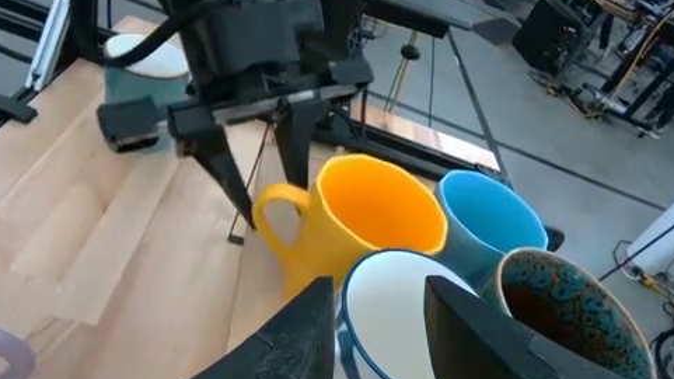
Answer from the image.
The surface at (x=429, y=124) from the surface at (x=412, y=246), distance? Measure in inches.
About 110.1 in
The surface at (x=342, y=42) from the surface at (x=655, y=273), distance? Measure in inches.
About 107.5 in
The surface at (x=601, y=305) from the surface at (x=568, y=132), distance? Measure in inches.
About 158.3 in
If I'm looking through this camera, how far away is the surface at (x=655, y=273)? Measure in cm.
About 255.1 cm
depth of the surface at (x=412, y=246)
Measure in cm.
About 31.0 cm
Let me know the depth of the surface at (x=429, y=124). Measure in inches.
About 118.5 in
